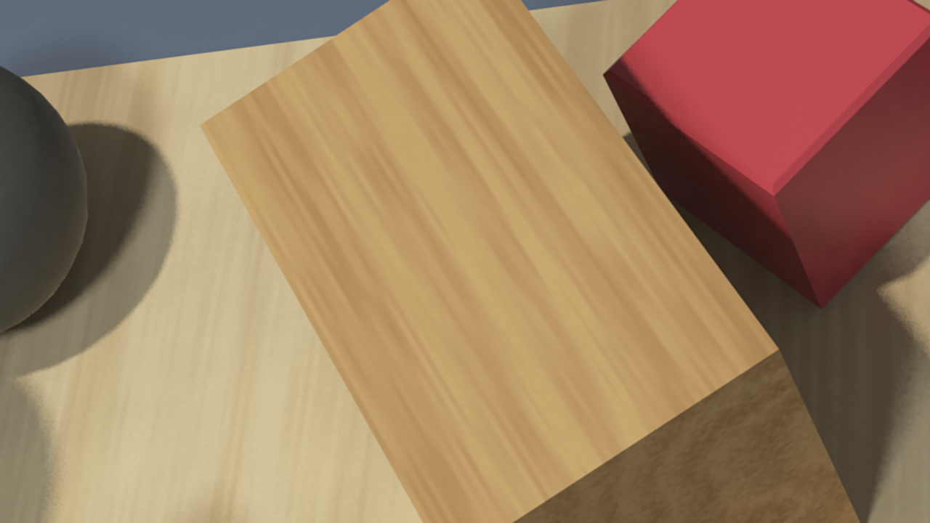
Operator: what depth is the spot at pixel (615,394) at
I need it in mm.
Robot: Around 326 millimeters
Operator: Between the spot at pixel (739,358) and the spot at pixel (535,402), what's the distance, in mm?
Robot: Around 32 millimeters
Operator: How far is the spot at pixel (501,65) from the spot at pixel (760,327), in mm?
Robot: Around 72 millimeters
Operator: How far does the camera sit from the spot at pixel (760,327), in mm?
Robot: Around 324 millimeters
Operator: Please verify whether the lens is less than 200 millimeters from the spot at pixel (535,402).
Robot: No
